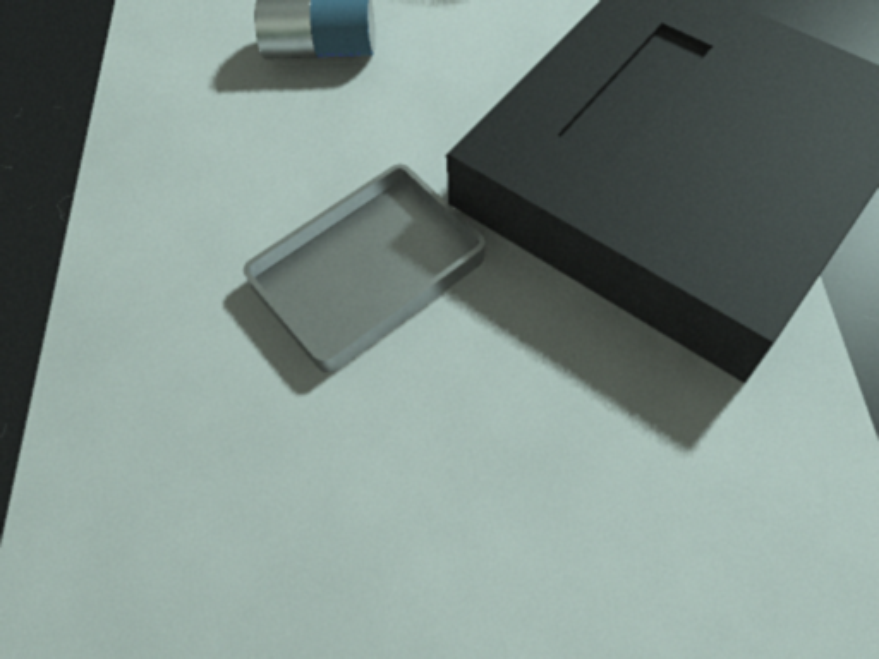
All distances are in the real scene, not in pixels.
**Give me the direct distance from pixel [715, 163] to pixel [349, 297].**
about 0.142 metres

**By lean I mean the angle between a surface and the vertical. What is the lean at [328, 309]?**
about 90 degrees

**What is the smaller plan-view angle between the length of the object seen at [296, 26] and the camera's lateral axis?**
about 0 degrees

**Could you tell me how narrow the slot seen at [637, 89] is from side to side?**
about 0.023 metres

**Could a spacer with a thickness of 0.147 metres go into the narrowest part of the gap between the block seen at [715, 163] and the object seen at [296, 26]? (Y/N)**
N

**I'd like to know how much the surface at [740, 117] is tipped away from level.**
about 0 degrees

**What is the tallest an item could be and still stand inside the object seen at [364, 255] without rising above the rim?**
about 0.008 metres

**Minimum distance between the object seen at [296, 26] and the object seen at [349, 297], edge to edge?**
about 0.067 metres

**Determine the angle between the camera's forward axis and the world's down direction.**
about 29 degrees

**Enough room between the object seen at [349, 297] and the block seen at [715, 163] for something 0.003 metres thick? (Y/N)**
Y

